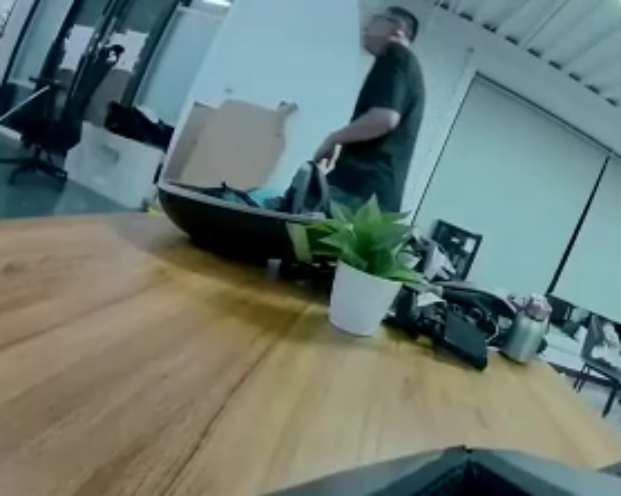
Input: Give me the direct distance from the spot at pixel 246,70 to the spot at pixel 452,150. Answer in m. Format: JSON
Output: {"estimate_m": 2.01}
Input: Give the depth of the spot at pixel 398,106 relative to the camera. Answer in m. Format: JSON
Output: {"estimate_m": 1.21}
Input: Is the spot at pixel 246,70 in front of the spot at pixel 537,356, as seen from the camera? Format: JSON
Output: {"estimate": false}
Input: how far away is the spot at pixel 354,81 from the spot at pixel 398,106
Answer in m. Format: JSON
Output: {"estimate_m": 1.98}
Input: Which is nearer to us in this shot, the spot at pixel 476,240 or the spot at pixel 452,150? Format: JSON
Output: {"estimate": "spot at pixel 476,240"}
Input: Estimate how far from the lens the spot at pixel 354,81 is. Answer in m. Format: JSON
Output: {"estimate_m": 2.94}
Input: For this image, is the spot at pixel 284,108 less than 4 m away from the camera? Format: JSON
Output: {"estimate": true}
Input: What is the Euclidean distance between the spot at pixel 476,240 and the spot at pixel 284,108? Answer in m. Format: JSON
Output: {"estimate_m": 1.98}
